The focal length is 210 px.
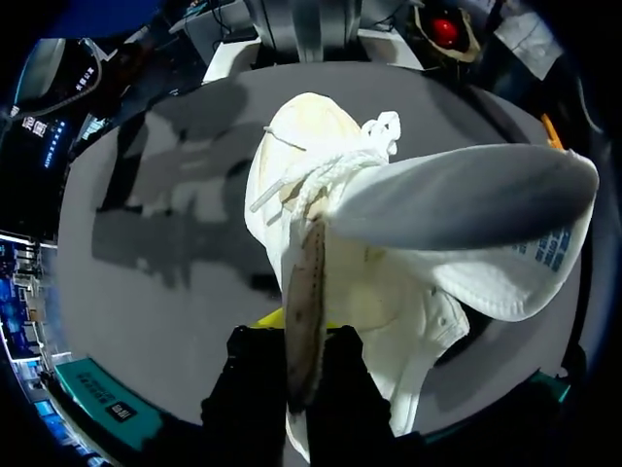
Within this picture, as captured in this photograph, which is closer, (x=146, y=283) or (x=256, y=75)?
(x=146, y=283)

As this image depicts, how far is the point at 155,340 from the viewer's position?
21.7 cm

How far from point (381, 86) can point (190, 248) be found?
350 mm

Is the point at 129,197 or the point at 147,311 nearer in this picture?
the point at 147,311

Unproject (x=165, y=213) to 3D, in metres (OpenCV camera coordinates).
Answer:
(-0.193, -0.027, 0.239)

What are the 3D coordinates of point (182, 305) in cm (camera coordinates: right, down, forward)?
(-15.7, 9.4, 21.9)

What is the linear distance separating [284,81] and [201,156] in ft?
0.546

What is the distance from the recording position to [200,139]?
0.817 ft

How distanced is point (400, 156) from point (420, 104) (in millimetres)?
112

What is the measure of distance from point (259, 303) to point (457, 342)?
0.251m

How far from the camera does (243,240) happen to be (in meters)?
0.222

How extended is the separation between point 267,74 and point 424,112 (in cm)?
24.8

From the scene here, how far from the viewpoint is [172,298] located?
0.222 m

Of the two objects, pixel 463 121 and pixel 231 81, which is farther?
pixel 231 81

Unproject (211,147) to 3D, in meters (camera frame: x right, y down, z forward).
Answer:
(-0.127, -0.117, 0.244)

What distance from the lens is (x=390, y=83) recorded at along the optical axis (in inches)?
9.19

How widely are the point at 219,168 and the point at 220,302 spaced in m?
0.164

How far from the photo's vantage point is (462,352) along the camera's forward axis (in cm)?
17.5

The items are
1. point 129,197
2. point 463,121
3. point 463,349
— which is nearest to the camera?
point 463,349

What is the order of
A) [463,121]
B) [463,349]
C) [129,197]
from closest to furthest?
[463,349], [463,121], [129,197]

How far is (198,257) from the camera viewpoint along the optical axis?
0.225 metres

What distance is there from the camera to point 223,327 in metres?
0.211

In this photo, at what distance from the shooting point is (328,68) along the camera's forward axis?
24.6cm
